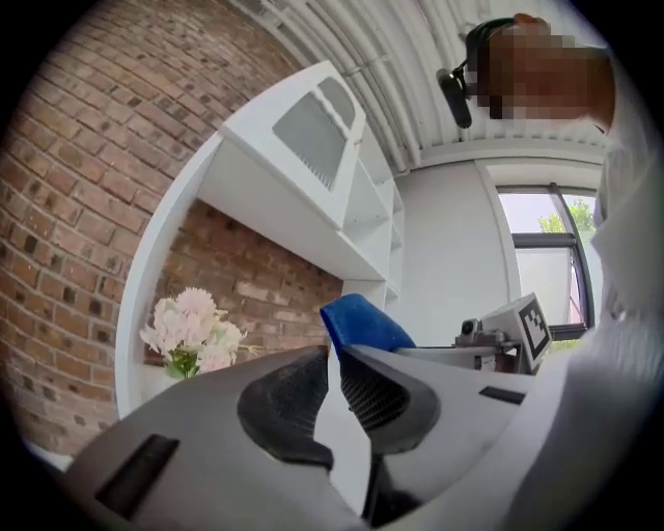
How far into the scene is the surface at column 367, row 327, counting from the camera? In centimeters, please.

13.4

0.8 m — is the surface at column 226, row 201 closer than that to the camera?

yes

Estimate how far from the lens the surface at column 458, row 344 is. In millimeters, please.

153

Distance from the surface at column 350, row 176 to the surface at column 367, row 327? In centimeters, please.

40.9

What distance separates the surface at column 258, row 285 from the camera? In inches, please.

20.6

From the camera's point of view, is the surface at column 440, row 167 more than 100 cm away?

yes

